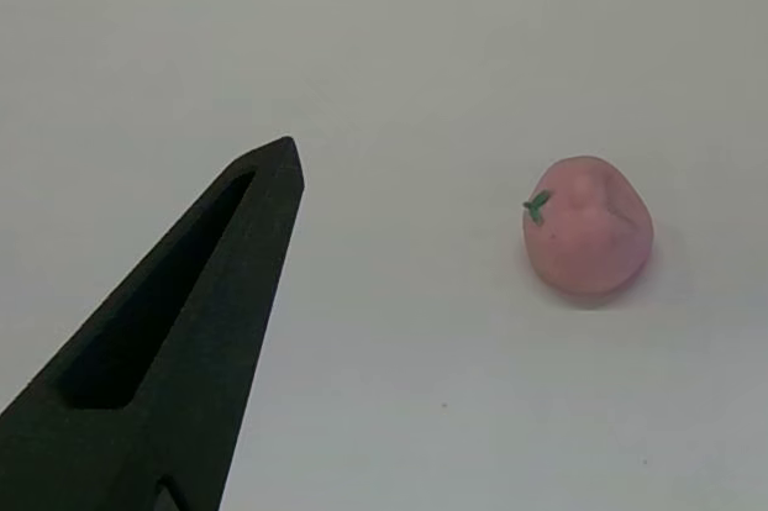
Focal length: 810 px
How wide is the peach at x=585, y=216, so I know how far to open the claw?
[1] 36 mm [2] 77 mm [3] 17 mm
2
